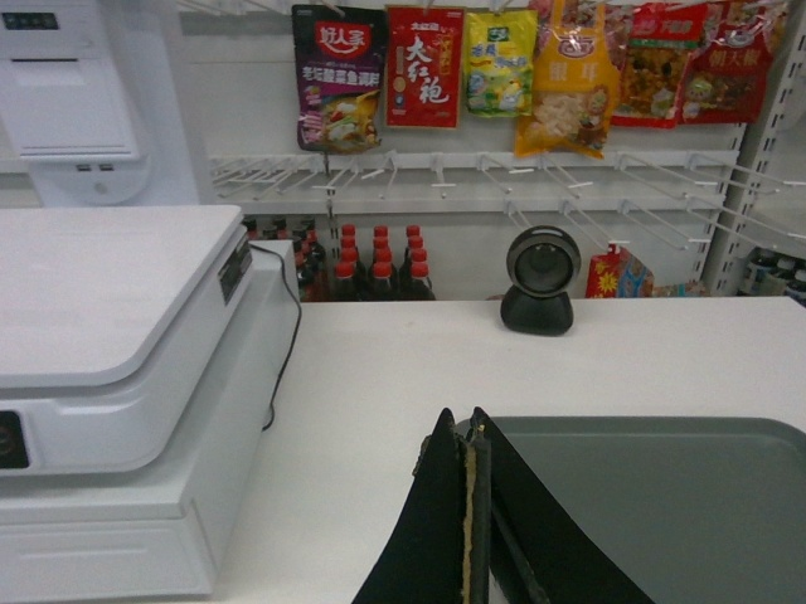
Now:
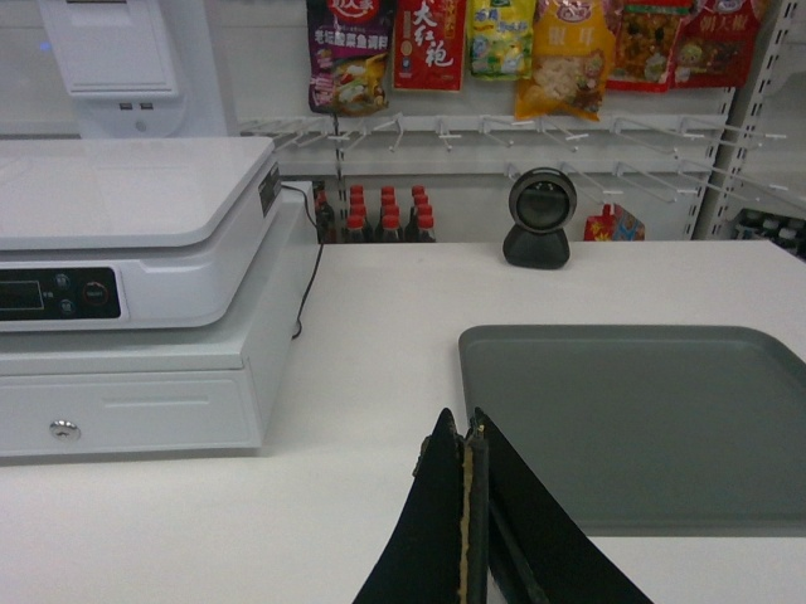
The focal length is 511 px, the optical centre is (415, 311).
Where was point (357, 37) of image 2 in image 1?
[347, 73]
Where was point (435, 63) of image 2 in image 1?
[429, 100]
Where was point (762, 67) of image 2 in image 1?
[775, 101]
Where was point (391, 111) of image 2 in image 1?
[383, 148]
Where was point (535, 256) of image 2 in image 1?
[536, 320]
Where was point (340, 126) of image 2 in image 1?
[331, 164]
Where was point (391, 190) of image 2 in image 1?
[384, 231]
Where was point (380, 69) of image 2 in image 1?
[372, 107]
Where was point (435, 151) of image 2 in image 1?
[430, 189]
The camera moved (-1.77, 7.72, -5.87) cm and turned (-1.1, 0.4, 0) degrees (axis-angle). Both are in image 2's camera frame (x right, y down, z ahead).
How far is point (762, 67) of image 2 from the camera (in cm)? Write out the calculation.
In image 1: (775, 101)
Lens distortion: small
With the camera's turn undone = (775, 101) rotated by (1.1, -0.4, 0) degrees = (773, 91)
Disparity in y = 91 - 67 = 24 px
Pixels from centre = 91 - 311 = -220 px
Depth = (focal length * move down - pixels from centre * move ahead) / disparity = (511 * 7.72 - (-220) * (-5.87)) / 24 = (3944.92 - 1291.4) / 24 = 2653.52 / 24 = 110.6 cm
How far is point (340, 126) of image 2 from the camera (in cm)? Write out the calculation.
In image 1: (331, 164)
Lens distortion: small
With the camera's turn undone = (331, 164) rotated by (1.1, -0.4, 0) degrees = (327, 153)
Disparity in y = 153 - 126 = 27 px
Pixels from centre = 153 - 311 = -158 px
Depth = (focal length * move down - pixels from centre * move ahead) / disparity = (511 * 7.72 - (-158) * (-5.87)) / 27 = (3944.92 - 927.46) / 27 = 3017.46 / 27 = 111.8 cm
